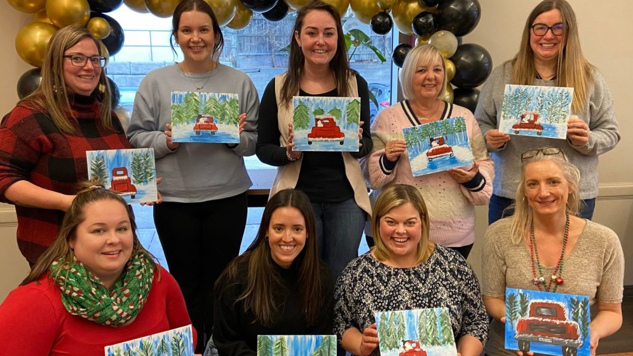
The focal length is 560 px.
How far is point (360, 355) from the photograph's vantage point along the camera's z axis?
82.2 inches

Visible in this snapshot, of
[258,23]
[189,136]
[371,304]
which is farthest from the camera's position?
[258,23]

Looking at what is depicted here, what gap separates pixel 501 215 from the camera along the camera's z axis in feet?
9.45

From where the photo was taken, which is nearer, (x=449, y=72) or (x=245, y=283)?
(x=245, y=283)

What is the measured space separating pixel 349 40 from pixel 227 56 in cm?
90

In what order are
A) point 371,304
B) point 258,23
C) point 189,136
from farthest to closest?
point 258,23 > point 189,136 > point 371,304

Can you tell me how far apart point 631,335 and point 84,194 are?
345 cm

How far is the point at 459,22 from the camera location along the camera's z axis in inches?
124

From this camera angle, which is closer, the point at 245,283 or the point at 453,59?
the point at 245,283

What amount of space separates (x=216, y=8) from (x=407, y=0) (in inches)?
43.8

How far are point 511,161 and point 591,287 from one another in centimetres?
81

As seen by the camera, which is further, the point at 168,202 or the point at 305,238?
the point at 168,202

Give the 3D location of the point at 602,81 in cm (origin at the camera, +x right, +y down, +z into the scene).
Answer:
(138, -47, 274)

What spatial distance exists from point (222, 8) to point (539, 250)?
6.33 feet

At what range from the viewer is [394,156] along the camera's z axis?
2.54 m

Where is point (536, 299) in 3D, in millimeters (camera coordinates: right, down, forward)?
(795, 439, 2028)

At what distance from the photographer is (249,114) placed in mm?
2718

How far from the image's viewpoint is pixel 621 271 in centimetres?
217

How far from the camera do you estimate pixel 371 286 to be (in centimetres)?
210

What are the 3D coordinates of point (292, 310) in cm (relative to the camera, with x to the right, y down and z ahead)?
(-9, 50, 212)

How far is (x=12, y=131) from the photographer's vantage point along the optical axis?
84.1 inches

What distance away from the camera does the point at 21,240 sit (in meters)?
2.26

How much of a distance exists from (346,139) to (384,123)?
11.0 inches
